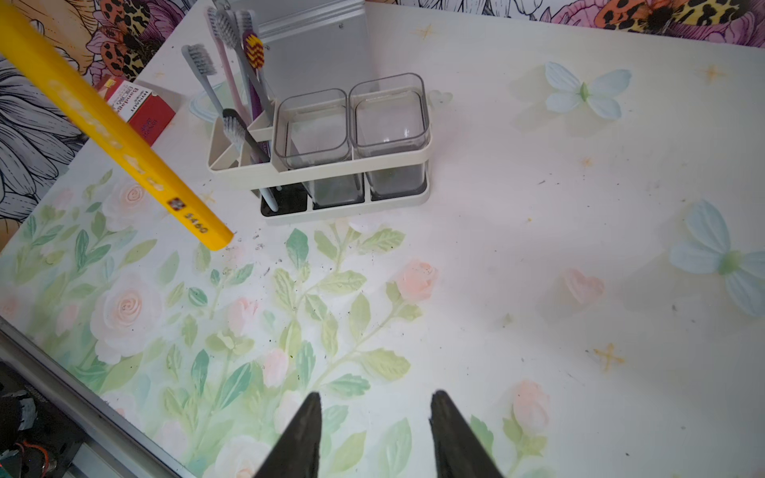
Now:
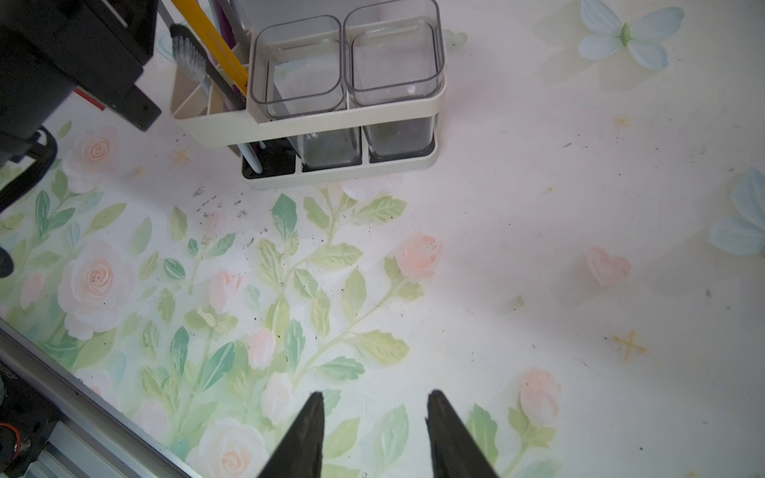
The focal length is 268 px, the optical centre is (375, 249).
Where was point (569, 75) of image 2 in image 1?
[539, 124]
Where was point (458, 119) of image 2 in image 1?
[446, 162]
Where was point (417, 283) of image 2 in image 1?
[416, 305]
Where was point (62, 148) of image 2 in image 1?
[103, 193]
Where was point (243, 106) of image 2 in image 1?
[267, 159]
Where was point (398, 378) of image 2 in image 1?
[401, 393]
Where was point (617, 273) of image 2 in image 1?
[592, 292]
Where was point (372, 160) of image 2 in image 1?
[373, 199]
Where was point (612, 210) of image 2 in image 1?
[584, 237]
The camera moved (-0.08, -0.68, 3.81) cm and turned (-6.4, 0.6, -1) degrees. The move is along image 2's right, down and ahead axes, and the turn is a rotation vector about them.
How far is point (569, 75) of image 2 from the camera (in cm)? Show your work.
Match in image 1: (539, 124)
Lens distortion: small, but non-square pixels can throw off triangulation
Depth ≈ 30.4 cm
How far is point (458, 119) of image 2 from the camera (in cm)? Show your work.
Match in image 1: (446, 162)
Lens distortion: small, but non-square pixels can throw off triangulation
Depth ≈ 31.1 cm
